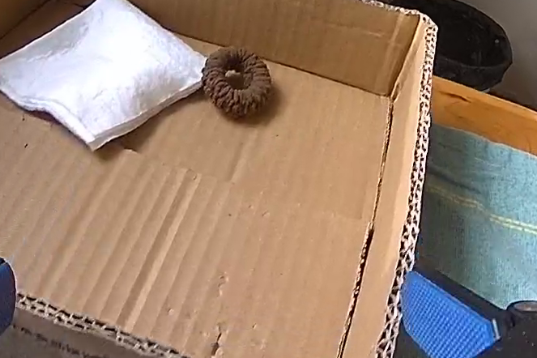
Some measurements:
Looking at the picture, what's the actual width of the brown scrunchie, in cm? 4 cm.
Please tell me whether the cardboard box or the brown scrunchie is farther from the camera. The brown scrunchie.
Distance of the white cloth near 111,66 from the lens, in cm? 33 cm.
